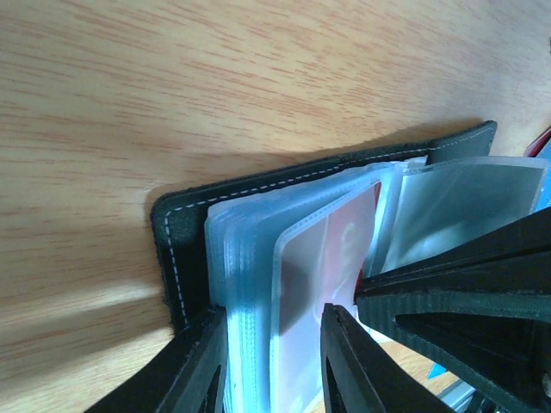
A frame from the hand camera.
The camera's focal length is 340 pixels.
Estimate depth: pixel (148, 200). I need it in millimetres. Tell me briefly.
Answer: The camera is separated from pixel (148, 200) by 79 mm.
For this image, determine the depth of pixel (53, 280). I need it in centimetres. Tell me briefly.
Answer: From the lens, pixel (53, 280) is about 7.4 cm away.
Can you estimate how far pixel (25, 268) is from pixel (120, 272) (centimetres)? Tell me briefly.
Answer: distance from pixel (120, 272) to pixel (25, 268) is roughly 1.9 cm
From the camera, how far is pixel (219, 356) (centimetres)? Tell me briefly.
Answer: From the viewpoint of this photo, pixel (219, 356) is 9.0 cm away.
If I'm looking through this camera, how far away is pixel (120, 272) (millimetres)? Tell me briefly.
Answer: Looking through the camera, pixel (120, 272) is about 82 mm away.
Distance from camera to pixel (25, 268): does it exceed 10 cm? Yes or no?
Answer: no
